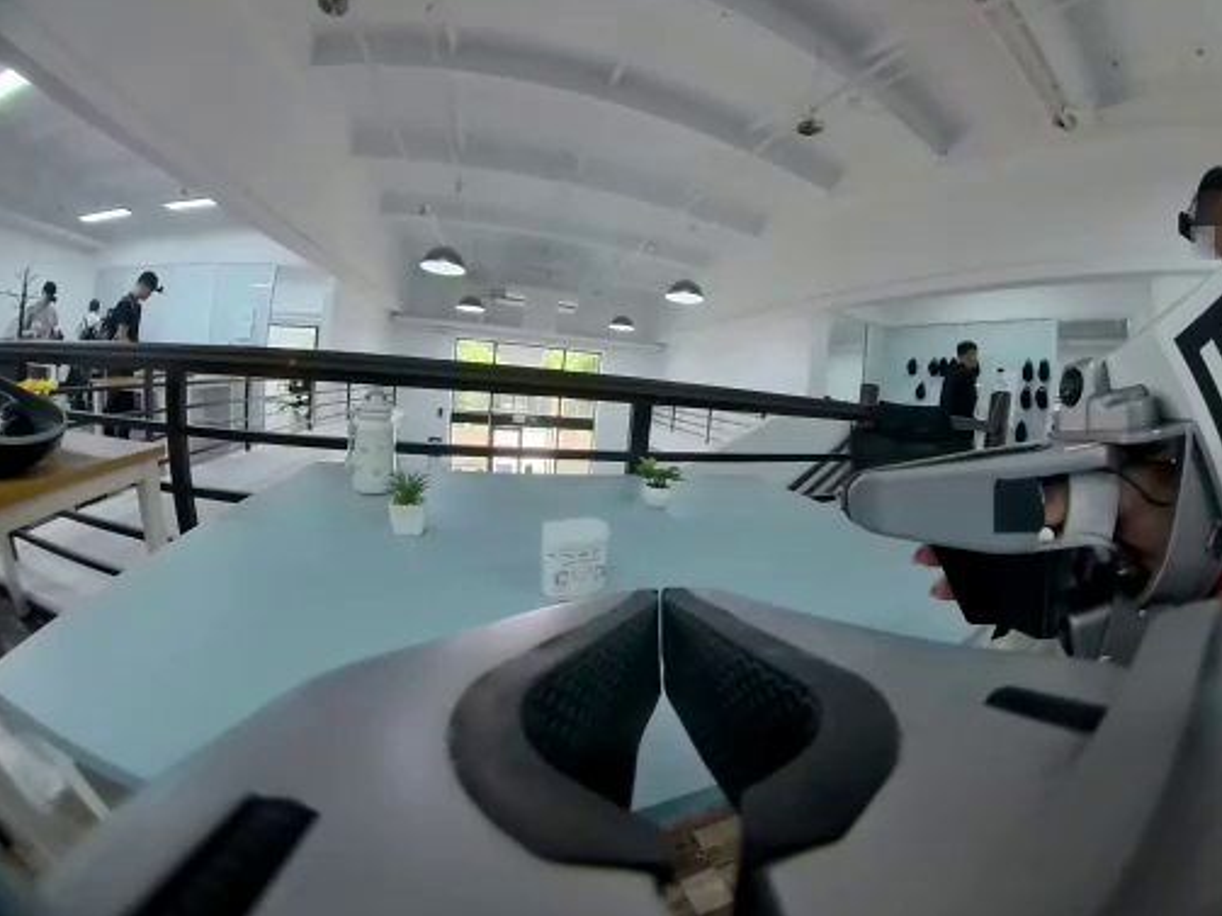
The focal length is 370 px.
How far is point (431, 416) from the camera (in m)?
5.970
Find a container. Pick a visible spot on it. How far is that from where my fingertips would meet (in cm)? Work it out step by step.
Where the fingertips would meet: pixel (682, 586), depth ≈ 11.0 cm
Container: pixel (574, 555), depth ≈ 36.7 cm
Ahead = object depth - fingertip depth = 36.7 - 11.0 = 25.7 cm
Right of the fingertips ≈ -9.5 cm
Down from the fingertips ≈ 9.1 cm
Total distance = √(ahead² + right² + down²) = √(25.7² + (-9.5)² + 9.1²) = 28.9 cm
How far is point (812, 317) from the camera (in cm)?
466.6
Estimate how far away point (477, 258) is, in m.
5.301
